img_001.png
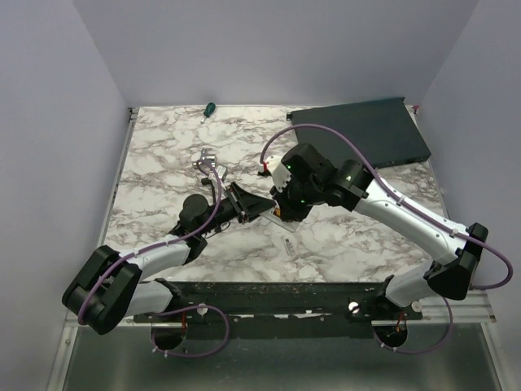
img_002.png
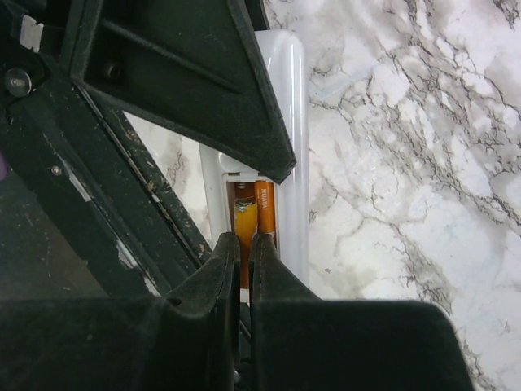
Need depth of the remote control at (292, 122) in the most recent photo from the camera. 130 mm
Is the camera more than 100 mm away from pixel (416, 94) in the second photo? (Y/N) Y
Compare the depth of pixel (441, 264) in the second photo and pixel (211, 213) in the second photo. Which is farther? pixel (441, 264) in the second photo
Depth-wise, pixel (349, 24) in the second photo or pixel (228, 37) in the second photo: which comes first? pixel (228, 37) in the second photo
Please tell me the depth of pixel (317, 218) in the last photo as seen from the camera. 359 mm
